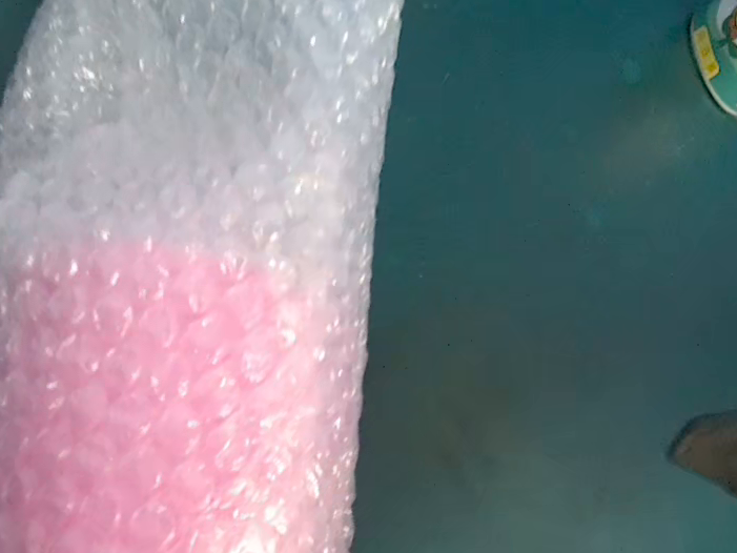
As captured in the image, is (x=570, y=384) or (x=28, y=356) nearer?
(x=28, y=356)

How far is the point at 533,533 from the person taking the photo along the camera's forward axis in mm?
293

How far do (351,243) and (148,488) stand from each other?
6.8 centimetres

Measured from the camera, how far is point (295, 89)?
166mm

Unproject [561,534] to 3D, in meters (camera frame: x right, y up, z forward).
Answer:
(0.081, -0.104, 0.301)

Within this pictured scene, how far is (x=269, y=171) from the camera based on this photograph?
15.4 cm

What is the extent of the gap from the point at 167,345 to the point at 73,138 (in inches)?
2.38

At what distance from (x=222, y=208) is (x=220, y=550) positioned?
0.211 ft

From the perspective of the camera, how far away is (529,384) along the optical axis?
31.5 centimetres

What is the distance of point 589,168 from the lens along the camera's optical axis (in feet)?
1.251

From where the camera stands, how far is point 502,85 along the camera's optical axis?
0.359m

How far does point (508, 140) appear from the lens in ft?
1.151

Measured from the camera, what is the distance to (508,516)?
288mm

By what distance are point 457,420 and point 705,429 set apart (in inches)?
5.06

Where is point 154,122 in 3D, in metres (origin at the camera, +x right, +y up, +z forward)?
(-0.050, 0.032, 0.162)

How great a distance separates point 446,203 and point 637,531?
0.544ft

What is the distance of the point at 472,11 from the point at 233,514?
0.292m

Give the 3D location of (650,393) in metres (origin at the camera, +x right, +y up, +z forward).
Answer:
(0.137, -0.056, 0.360)

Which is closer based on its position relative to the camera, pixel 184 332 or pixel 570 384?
pixel 184 332

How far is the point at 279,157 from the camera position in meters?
0.156
